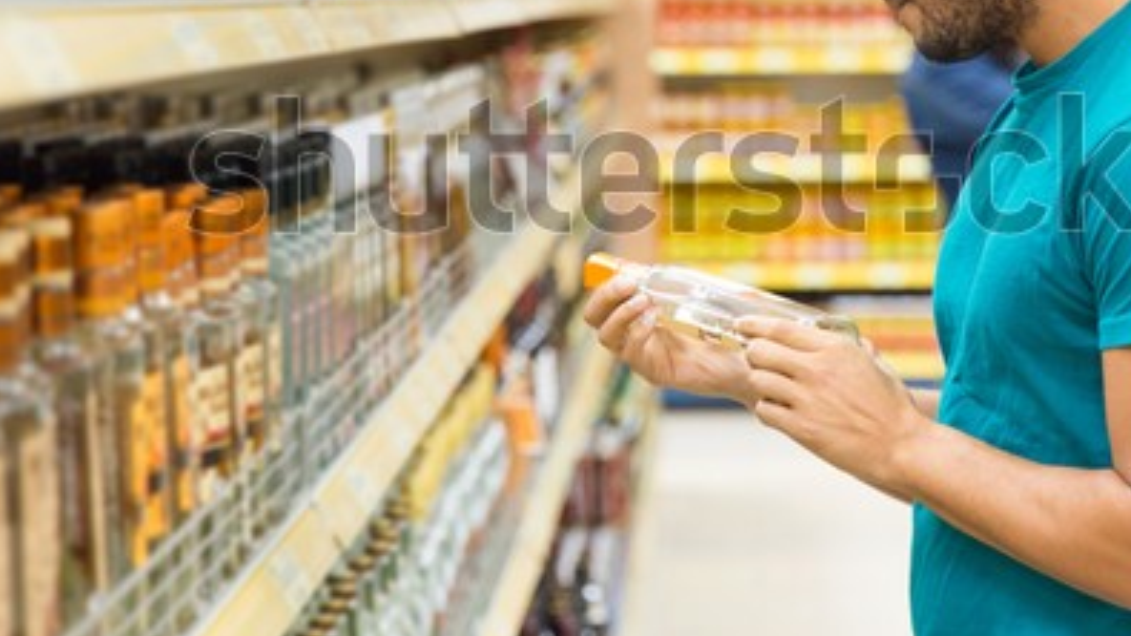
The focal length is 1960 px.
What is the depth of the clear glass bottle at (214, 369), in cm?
170.4
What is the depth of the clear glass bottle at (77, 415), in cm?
133.2
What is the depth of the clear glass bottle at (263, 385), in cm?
186.9
